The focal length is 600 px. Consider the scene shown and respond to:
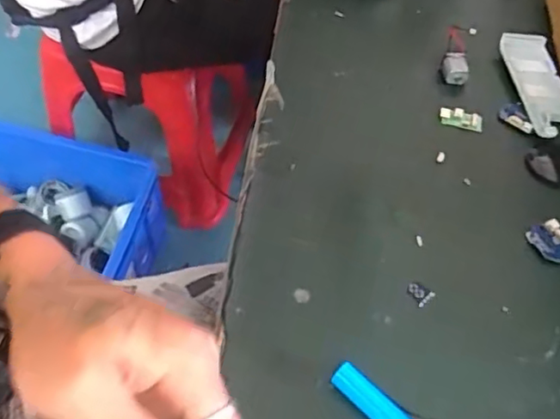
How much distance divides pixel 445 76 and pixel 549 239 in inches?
5.93

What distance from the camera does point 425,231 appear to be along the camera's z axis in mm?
407

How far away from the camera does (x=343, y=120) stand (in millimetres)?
452

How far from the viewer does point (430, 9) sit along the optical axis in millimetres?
527

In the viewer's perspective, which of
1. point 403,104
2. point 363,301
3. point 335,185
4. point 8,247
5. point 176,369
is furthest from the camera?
point 403,104

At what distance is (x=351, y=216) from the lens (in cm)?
40.5

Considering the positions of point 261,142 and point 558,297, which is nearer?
point 558,297

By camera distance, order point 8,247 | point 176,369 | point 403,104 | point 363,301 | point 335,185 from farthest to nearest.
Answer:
point 403,104 → point 335,185 → point 363,301 → point 8,247 → point 176,369

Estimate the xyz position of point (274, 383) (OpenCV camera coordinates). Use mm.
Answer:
(-3, 98, 354)

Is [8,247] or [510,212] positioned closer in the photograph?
[8,247]

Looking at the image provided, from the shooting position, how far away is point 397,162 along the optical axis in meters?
0.433

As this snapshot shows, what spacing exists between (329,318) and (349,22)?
278 mm

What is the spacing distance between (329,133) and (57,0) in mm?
475

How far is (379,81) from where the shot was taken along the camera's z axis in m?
0.478

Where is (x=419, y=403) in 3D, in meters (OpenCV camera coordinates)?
(0.078, 0.108, 0.350)

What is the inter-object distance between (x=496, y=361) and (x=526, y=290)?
54mm

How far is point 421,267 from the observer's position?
1.289 feet

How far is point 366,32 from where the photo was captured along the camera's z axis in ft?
1.693

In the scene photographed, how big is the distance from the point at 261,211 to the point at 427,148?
0.135 m

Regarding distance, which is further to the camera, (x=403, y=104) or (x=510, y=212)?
(x=403, y=104)

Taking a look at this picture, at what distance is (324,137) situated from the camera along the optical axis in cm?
44.3

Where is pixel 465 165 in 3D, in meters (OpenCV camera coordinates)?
(0.134, -0.033, 0.438)

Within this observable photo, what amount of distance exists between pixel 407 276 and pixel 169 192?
84.1 centimetres
